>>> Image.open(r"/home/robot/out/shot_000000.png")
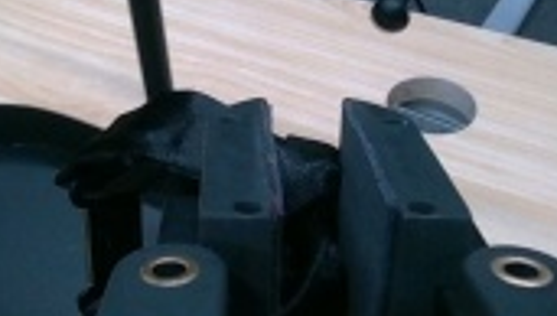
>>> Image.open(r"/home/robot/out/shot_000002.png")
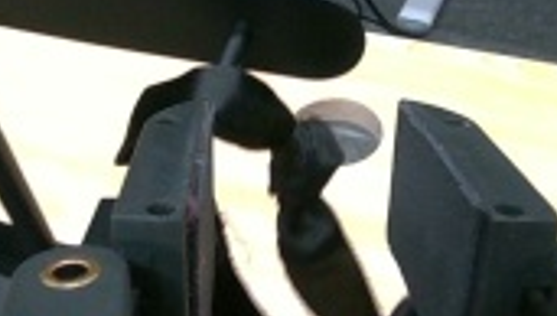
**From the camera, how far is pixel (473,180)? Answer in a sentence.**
The distance from the camera to pixel (473,180) is 3.3 in.

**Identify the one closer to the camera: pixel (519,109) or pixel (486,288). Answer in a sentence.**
Between pixel (519,109) and pixel (486,288), the one that comes first in depth is pixel (486,288).

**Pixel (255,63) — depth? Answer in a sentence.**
The distance from the camera to pixel (255,63) comes out to 6.1 in.

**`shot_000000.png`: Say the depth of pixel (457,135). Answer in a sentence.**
Pixel (457,135) sits 15.1 in from the camera.

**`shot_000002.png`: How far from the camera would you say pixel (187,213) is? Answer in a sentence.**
Relative to the camera, pixel (187,213) sits at a depth of 3.0 in.

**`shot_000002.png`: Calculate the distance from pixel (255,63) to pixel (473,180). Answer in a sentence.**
Going straight from pixel (255,63) to pixel (473,180) covers 3.1 in.

